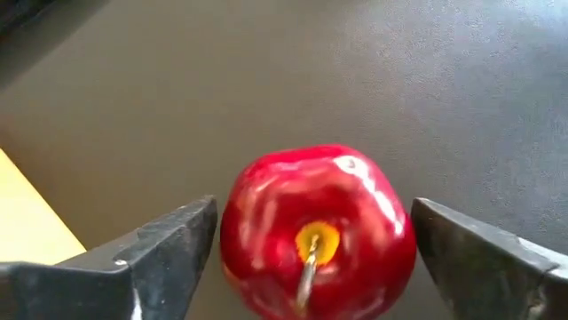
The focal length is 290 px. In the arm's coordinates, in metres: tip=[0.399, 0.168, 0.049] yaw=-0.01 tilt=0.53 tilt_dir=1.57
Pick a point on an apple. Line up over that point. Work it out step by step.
Apple: pixel (317, 233)
Going straight down, the gripper lands at: (313, 213)
Gap right in the image: about -0.001 m
Gap up in the image: about -0.007 m
Image right, in the arm's axes = (cos(yaw), sin(yaw)) = (cos(-0.01), sin(-0.01)) = (1.000, -0.010)
Image up, in the arm's axes = (-sin(yaw), cos(yaw)) = (0.010, 1.000)
Move = gap right * image right + gap up * image up = -0.001 * (1.000, -0.010) + (-0.007) * (0.010, 1.000) = (-0.001, -0.007) m
Goal = tip + move = (0.399, 0.168) + (-0.001, -0.007) = (0.398, 0.161) m
Distance to move = sqrt((-0.001)^2 + (-0.007)^2) = 0.007 m
Lined up before the move (within 0.02 m)? 0.007 < 0.02, so yes
